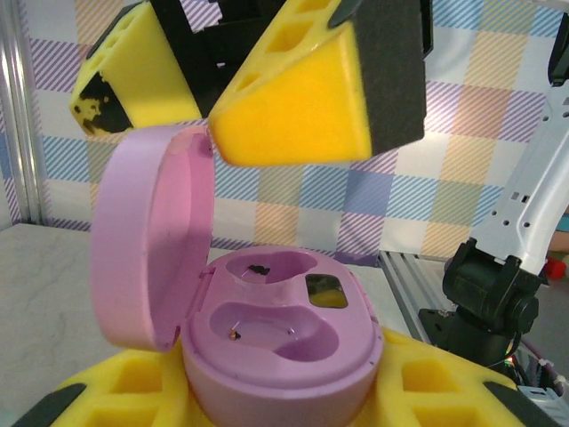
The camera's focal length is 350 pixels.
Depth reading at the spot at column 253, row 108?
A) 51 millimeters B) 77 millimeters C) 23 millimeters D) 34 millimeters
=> B) 77 millimeters
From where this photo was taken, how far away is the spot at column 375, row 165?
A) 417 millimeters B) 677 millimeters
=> B) 677 millimeters
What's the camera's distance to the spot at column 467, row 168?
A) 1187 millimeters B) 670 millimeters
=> B) 670 millimeters
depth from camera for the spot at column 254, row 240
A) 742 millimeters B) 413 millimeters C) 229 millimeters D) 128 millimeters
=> A) 742 millimeters
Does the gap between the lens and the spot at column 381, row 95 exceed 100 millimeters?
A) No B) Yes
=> A) No
